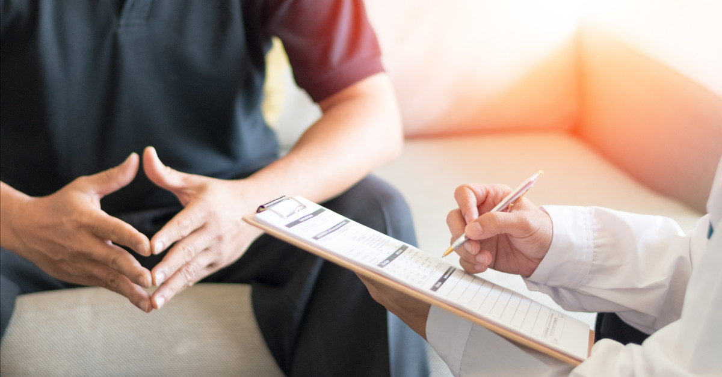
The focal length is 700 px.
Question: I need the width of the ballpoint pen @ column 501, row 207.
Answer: 0.9cm.

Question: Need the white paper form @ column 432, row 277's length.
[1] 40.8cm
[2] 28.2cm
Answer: 2

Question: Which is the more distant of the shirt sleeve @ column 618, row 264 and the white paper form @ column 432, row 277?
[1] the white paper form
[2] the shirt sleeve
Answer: 2

